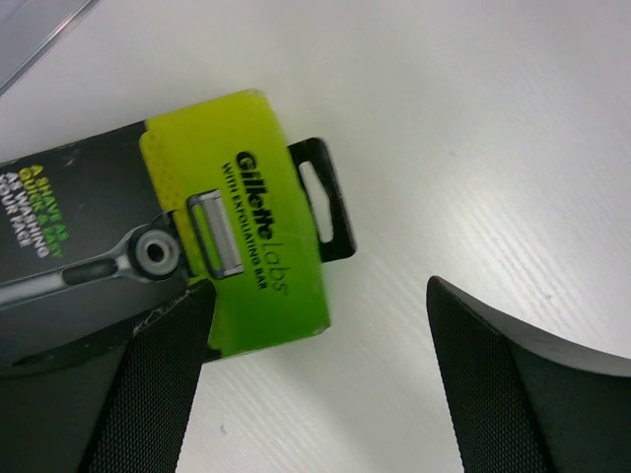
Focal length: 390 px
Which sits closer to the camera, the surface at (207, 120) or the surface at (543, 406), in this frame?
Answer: The surface at (543, 406)
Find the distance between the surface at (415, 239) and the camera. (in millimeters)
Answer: About 201mm
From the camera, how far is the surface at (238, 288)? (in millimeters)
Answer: About 151mm
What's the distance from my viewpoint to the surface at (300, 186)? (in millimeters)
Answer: About 155mm
